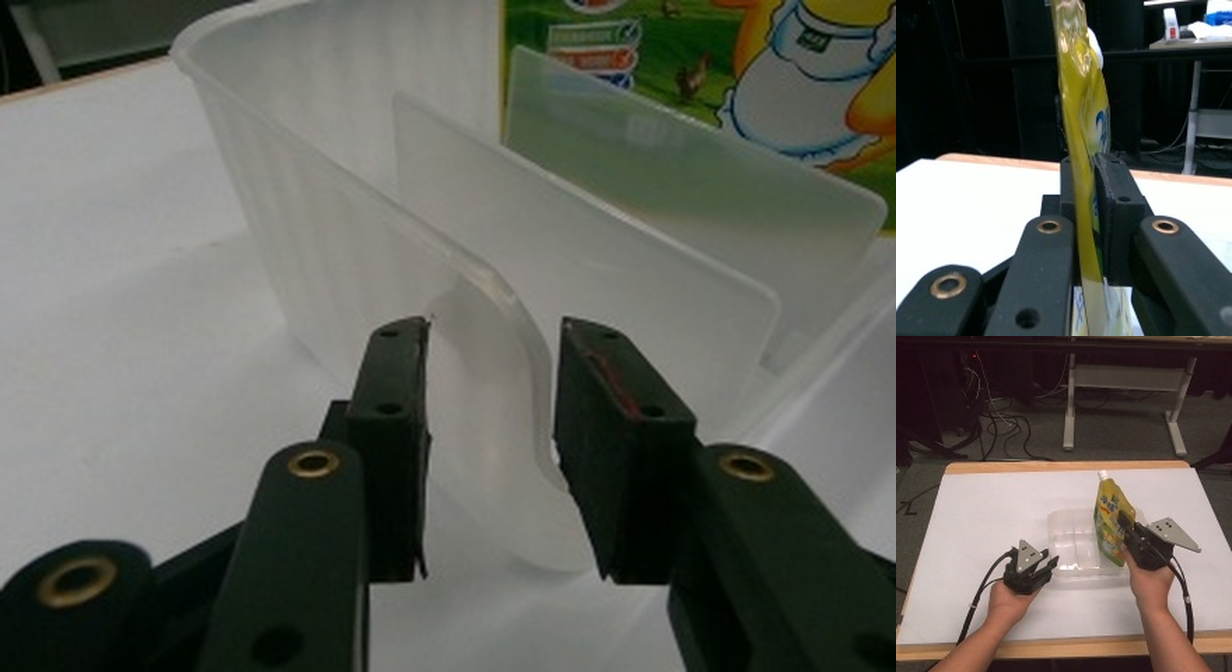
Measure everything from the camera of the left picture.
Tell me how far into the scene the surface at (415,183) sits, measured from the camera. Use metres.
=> 0.200 metres
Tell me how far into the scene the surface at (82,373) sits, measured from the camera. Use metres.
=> 0.189 metres
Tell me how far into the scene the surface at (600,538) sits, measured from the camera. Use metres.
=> 0.081 metres
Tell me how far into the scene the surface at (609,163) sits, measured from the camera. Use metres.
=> 0.193 metres
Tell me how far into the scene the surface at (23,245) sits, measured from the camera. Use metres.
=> 0.233 metres
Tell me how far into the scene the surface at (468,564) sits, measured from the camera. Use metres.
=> 0.148 metres
